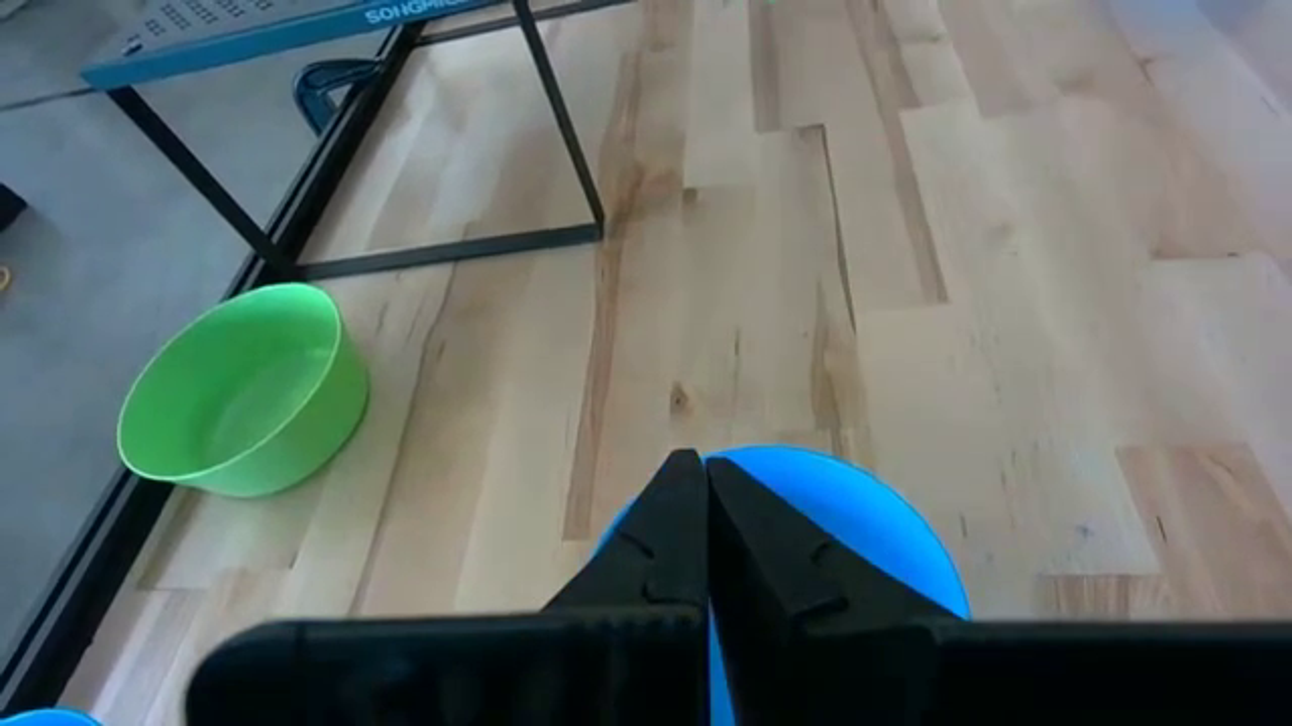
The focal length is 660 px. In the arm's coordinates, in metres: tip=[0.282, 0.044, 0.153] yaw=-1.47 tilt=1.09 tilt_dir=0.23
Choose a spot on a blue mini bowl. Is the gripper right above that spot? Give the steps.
Blue mini bowl: at (840, 497)
Going straight down, the gripper lands at: (791, 715)
Offset right in the image ~ 0.027 m
Offset up in the image ~ 0.053 m
Image right, in the arm's axes = (cos(yaw), sin(yaw)) = (cos(-1.47), sin(-1.47)) = (0.101, -0.995)
Image up, in the arm's axes = (-sin(yaw), cos(yaw)) = (0.995, 0.101)
Move = offset right * image right + offset up * image up = 0.027 * (0.101, -0.995) + 0.053 * (0.995, 0.101) = (0.055, -0.022) m
New position = tip + move = (0.282, 0.044) + (0.055, -0.022) = (0.337, 0.022) m
Length of the move = sqrt(0.055**2 + (-0.022)**2) = 0.059 m
Lined up (within 0.02 m)? 0.059 >= 0.02, so no
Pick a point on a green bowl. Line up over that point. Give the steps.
Green bowl: at (249, 394)
Going straight down, the gripper lands at: (791, 715)
Offset right in the image ~ -0.282 m
Offset up in the image ~ 0.177 m
Image right, in the arm's axes = (cos(yaw), sin(yaw)) = (cos(-1.47), sin(-1.47)) = (0.101, -0.995)
Image up, in the arm's axes = (-sin(yaw), cos(yaw)) = (0.995, 0.101)
Move = offset right * image right + offset up * image up = -0.282 * (0.101, -0.995) + 0.177 * (0.995, 0.101) = (0.148, 0.298) m
New position = tip + move = (0.282, 0.044) + (0.148, 0.298) = (0.430, 0.342) m
Length of the move = sqrt(0.148**2 + 0.298**2) = 0.333 m
Lined up already (within 0.02 m)? 0.333 >= 0.02, so no
